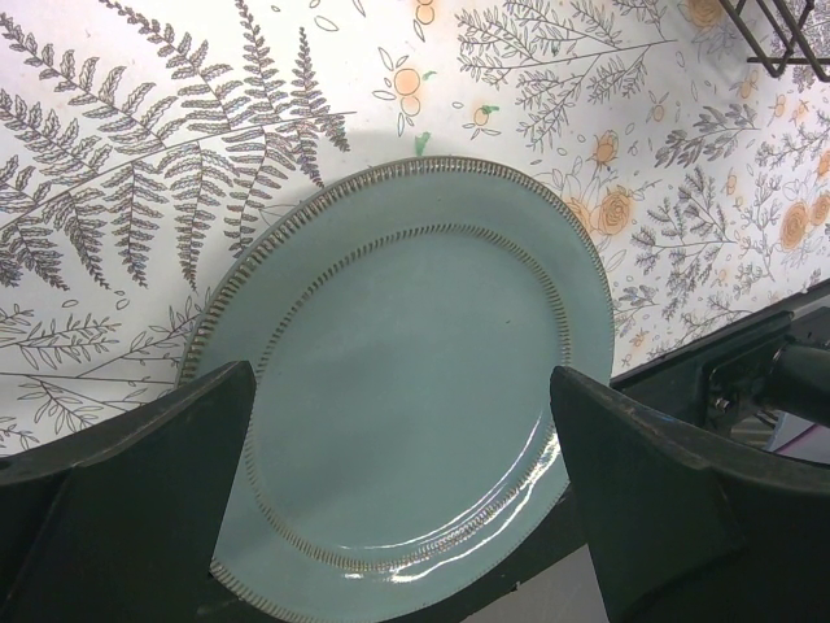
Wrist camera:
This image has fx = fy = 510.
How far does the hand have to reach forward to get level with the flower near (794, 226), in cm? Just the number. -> 24.3
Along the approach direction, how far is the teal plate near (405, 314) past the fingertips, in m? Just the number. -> 0.062
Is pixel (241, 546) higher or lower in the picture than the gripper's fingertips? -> lower
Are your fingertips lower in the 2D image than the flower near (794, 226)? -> yes
